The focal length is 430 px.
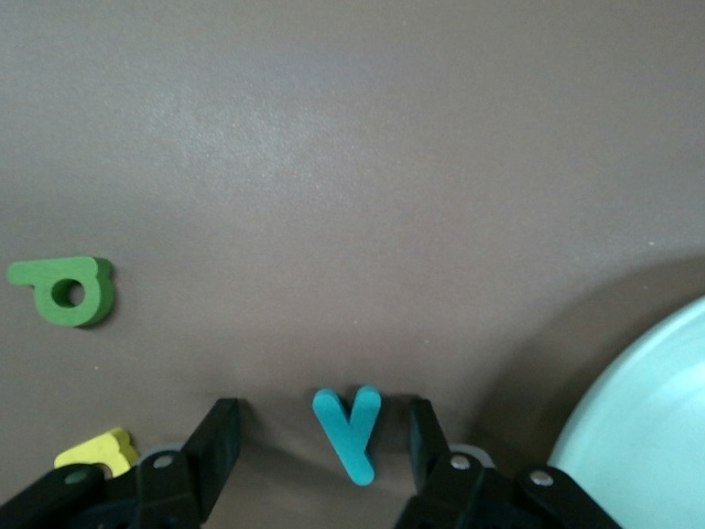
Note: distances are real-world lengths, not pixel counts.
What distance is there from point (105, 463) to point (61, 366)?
0.128 ft

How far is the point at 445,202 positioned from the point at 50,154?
14.7cm

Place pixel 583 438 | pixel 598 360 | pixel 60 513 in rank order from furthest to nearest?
pixel 598 360 > pixel 583 438 > pixel 60 513

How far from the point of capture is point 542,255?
0.15 m

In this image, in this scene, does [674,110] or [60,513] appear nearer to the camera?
[60,513]

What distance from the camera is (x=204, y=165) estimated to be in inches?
6.11

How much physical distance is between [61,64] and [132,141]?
40 mm

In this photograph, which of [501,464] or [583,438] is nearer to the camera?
[583,438]

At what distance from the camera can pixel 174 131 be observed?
15.5 centimetres

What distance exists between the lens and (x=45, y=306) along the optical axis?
0.15 metres

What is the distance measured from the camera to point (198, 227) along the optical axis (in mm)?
155

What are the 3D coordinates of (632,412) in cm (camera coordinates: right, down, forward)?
(9.3, 4.9, 14.1)

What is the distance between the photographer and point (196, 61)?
0.15 metres

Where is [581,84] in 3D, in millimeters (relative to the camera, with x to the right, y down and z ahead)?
(81, -66, 152)

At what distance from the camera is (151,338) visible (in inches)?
6.11

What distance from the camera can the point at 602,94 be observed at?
15.2 centimetres

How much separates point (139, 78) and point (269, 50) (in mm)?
49

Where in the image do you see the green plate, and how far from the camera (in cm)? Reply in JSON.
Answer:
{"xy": [650, 431], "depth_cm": 14.4}
